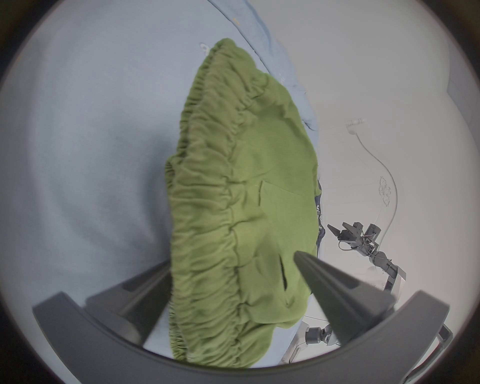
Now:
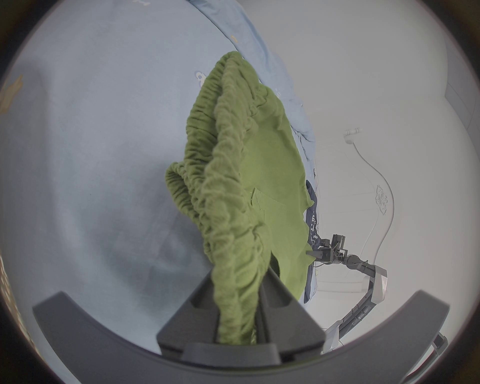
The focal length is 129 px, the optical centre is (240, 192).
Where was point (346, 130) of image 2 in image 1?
[349, 120]
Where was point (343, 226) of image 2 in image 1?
[346, 217]
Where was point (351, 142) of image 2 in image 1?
[354, 132]
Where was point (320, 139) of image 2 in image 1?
[323, 128]
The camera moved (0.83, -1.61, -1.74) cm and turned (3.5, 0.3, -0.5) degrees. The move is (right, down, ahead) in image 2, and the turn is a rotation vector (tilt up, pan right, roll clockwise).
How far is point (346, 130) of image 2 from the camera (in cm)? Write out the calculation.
In image 1: (349, 120)
Lens distortion: too large to triangulate
Depth ≈ 99.3 cm
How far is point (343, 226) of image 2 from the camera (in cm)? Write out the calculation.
In image 1: (346, 217)
Lens distortion: too large to triangulate
Depth ≈ 80.6 cm
